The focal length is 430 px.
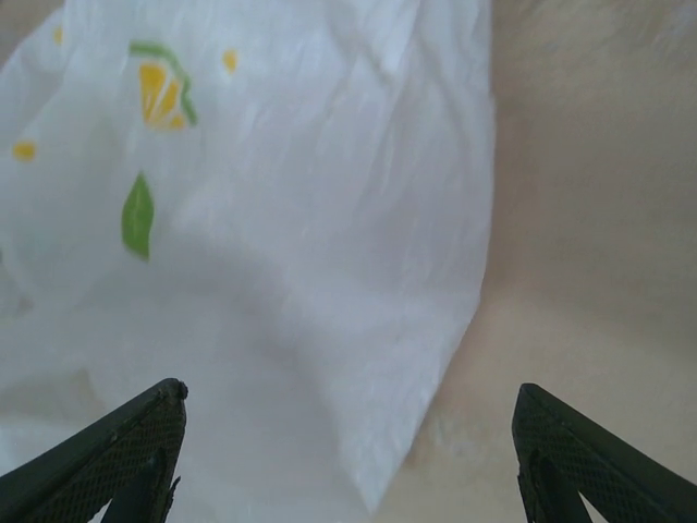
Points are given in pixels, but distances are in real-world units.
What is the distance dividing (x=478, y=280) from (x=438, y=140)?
8.2 cm

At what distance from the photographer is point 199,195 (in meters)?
0.281

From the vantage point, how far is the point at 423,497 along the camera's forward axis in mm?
201

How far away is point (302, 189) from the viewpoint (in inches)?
10.25

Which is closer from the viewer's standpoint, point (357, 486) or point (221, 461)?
point (357, 486)

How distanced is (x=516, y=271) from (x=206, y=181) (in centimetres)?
19.7

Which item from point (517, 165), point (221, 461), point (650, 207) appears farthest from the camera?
point (221, 461)

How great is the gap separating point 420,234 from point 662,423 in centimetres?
13.2

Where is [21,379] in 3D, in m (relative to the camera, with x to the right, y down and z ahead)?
(-0.254, 0.094, 0.332)

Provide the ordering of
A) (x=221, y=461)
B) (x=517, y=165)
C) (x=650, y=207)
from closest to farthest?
(x=650, y=207) < (x=517, y=165) < (x=221, y=461)

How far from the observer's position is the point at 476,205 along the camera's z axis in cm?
22.2

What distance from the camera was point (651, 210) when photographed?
0.190 meters

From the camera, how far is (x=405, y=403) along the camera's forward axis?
8.42 inches

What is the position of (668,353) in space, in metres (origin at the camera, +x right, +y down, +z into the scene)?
(0.133, 0.039, 0.176)

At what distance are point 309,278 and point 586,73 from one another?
7.09 inches

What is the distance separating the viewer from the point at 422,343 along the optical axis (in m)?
0.217

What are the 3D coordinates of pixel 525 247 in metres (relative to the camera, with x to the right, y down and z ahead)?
(0.087, -0.005, 0.208)

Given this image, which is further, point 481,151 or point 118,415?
point 481,151

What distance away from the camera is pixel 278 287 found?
25.8cm

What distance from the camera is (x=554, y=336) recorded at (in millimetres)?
194

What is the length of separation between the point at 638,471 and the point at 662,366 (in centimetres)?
14.4

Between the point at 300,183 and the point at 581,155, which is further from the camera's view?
the point at 300,183

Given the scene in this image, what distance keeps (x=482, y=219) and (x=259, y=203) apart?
0.134 meters
